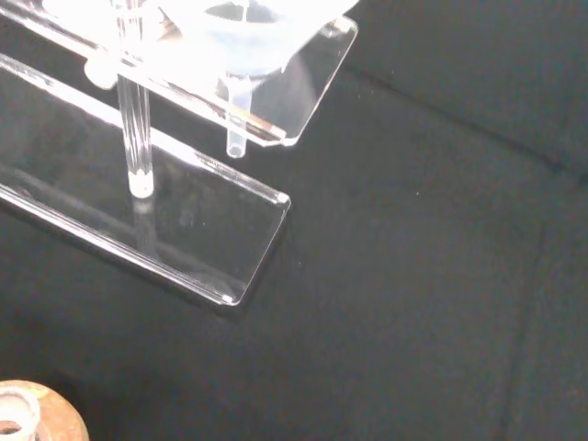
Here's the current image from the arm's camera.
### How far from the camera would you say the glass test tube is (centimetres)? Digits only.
31.1

